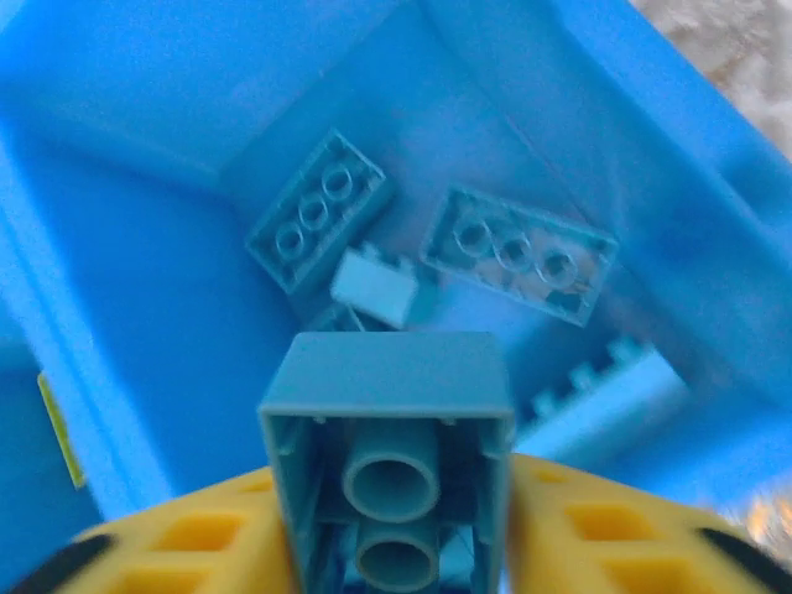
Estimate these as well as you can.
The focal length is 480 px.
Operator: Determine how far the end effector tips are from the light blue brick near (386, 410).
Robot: Distance is 38 mm.
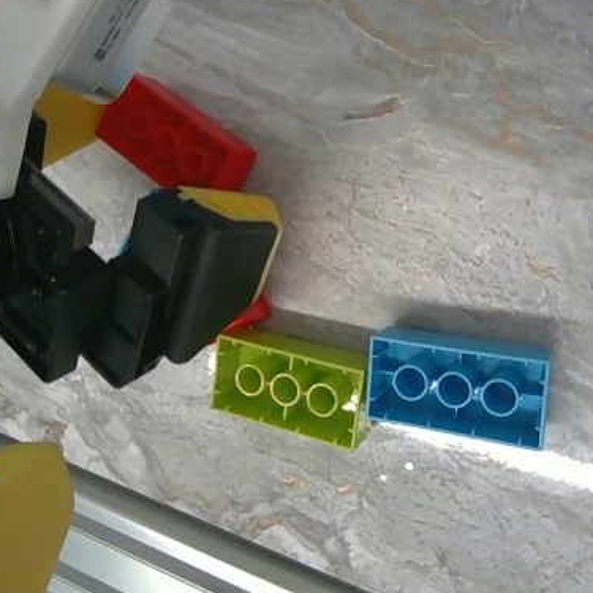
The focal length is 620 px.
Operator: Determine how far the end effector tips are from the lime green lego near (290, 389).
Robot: Distance is 160 mm.
